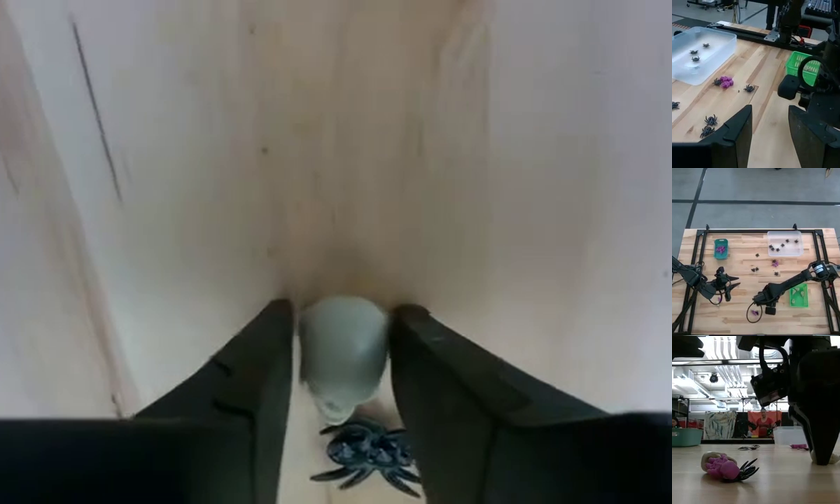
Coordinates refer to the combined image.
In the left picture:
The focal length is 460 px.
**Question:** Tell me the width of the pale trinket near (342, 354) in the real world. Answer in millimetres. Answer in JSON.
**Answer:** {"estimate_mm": 17}

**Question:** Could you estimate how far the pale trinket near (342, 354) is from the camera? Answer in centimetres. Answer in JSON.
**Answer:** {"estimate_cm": 9.1}

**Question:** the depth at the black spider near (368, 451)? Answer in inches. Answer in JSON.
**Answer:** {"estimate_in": 4.1}

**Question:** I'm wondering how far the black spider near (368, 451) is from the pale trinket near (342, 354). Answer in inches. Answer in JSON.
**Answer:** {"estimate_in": 1.2}

